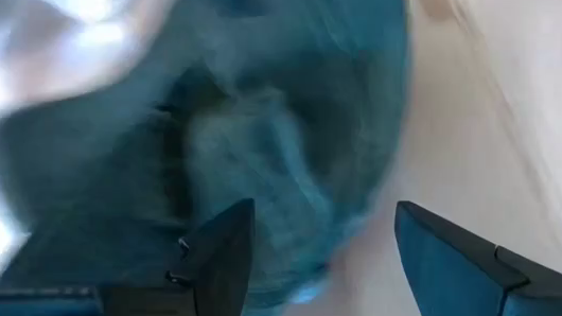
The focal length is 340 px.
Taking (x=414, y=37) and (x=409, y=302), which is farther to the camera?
(x=414, y=37)

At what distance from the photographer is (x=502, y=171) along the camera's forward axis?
0.455 ft

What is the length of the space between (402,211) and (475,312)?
0.119ft

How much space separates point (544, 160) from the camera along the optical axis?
0.439 feet

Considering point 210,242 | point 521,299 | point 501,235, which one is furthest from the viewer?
point 501,235

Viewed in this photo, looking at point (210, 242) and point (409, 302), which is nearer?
point (210, 242)

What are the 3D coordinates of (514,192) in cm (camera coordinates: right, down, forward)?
(9.6, 1.4, 13.4)

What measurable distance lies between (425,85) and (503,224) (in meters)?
0.074

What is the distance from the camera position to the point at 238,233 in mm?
83

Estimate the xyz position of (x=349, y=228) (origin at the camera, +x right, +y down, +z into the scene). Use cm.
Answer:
(3.1, 3.1, 15.1)

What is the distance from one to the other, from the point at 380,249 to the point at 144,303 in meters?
0.122

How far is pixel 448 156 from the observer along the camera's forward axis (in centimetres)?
15.0

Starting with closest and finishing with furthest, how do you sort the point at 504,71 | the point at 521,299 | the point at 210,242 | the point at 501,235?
the point at 521,299
the point at 210,242
the point at 501,235
the point at 504,71

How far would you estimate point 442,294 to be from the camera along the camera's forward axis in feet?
0.251

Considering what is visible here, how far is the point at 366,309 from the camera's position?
140mm

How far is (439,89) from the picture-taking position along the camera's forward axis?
16.3cm

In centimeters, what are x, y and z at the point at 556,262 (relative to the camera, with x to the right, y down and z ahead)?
(10.2, 3.9, 12.0)

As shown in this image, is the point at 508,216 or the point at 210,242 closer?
the point at 210,242

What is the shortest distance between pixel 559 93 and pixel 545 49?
24 millimetres

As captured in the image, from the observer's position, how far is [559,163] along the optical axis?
13.1 cm

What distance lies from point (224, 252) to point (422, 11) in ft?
0.569

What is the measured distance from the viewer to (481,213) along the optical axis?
136 mm

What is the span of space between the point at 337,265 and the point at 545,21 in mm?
151
